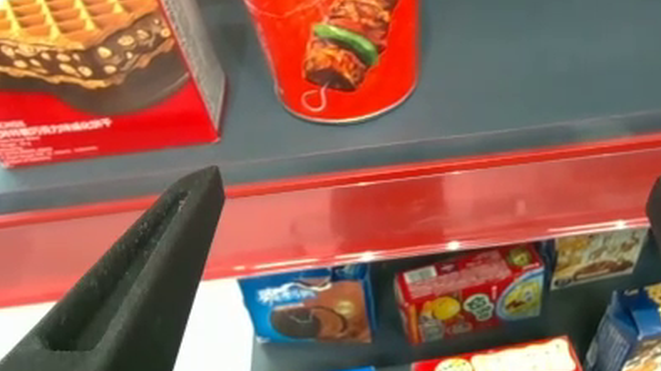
depth of the spot at (380, 182)
Answer: 216 millimetres
depth of the spot at (360, 239)
Answer: 230 millimetres
depth of the spot at (322, 107)
Answer: 232 millimetres
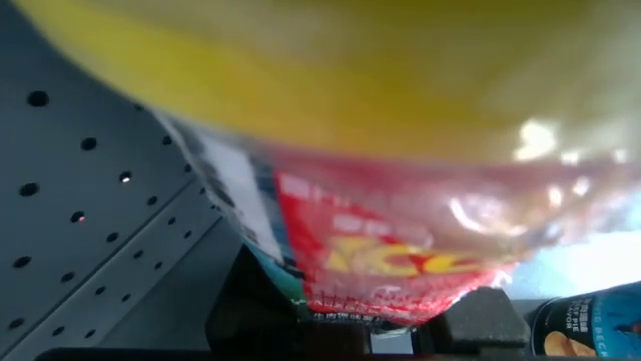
depth of the spot at (190, 325)
Answer: 210 millimetres
depth of the spot at (157, 314)
Answer: 205 millimetres
depth of the spot at (148, 314)
Answer: 203 millimetres
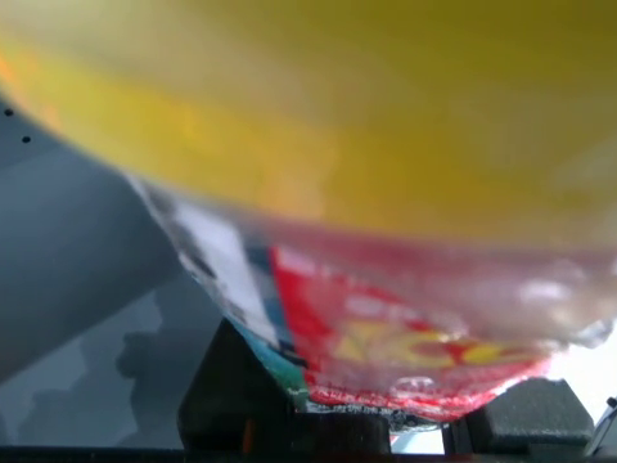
depth of the spot at (120, 338)
Answer: 221 millimetres
depth of the spot at (172, 278)
Answer: 247 millimetres
depth of the spot at (80, 437)
Answer: 193 millimetres
